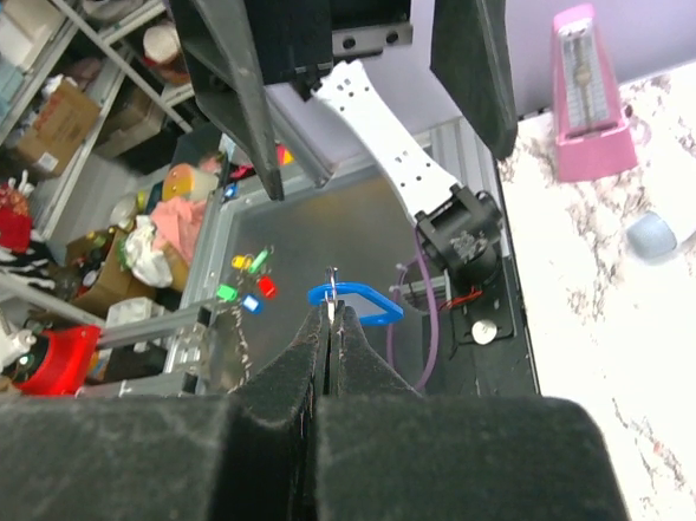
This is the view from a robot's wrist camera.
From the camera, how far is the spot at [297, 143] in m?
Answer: 0.783 m
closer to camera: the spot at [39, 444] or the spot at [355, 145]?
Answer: the spot at [39, 444]
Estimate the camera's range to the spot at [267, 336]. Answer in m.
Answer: 0.721 m
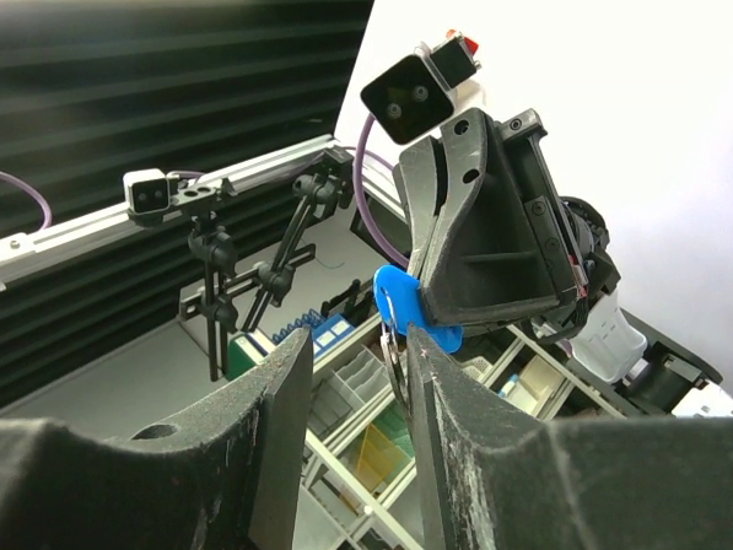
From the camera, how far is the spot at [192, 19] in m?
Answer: 2.364 m
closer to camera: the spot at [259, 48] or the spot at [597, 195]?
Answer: the spot at [597, 195]
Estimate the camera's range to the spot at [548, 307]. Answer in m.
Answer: 0.203 m
